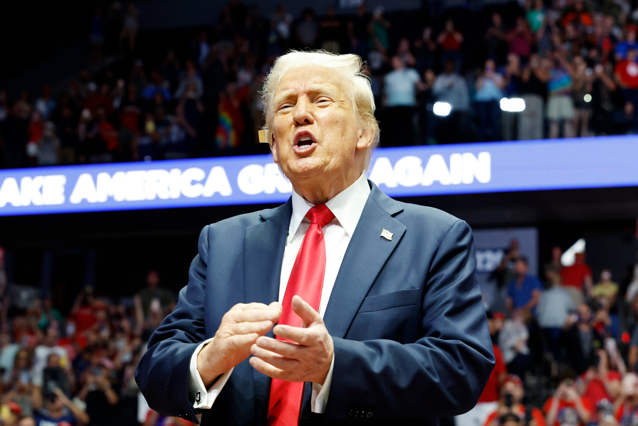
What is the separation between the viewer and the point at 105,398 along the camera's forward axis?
329 inches

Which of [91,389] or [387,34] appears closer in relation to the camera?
[91,389]

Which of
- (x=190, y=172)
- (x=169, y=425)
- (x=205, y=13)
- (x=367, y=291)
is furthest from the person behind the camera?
(x=205, y=13)

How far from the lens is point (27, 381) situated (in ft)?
29.6

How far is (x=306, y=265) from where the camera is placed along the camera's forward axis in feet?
5.00

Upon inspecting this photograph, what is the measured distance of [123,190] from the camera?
31.1ft

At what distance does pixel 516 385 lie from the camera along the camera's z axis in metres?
6.93

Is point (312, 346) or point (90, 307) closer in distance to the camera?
point (312, 346)

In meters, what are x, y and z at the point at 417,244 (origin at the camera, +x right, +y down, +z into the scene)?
(0.22, 0.07, 1.55)

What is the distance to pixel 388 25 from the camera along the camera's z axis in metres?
11.9

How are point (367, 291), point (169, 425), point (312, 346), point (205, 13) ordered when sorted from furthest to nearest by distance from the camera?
point (205, 13) → point (169, 425) → point (367, 291) → point (312, 346)

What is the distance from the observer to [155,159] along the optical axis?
31.0 ft

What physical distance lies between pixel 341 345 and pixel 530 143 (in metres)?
7.36

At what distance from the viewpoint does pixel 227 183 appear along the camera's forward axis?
357 inches

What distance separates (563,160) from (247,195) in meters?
3.84

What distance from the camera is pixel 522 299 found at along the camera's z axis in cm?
862

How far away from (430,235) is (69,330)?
384 inches

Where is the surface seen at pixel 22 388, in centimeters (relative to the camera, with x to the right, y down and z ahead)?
(-366, 215, 861)

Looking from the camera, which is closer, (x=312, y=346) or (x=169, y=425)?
(x=312, y=346)

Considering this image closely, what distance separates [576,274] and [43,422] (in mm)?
6721

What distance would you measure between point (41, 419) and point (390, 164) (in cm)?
512

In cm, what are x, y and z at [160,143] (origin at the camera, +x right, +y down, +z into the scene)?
(-223, -98, 985)

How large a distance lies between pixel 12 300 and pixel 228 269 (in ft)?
39.7
